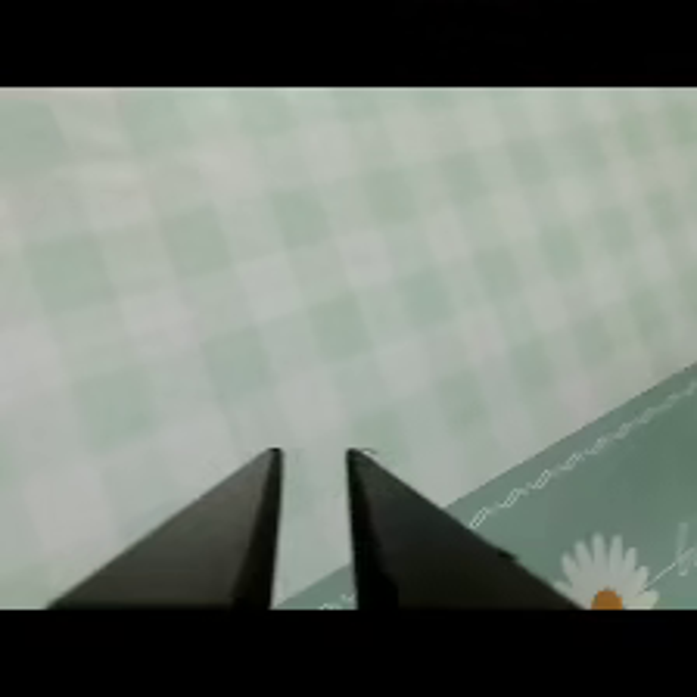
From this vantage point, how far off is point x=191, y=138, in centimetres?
47 centimetres.

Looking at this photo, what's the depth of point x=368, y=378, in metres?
0.49 metres.

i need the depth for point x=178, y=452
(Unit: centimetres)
42 centimetres.

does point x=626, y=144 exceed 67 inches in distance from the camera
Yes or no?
No.

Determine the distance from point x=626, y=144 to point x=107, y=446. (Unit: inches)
22 inches.

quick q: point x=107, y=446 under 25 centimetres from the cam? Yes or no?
No.

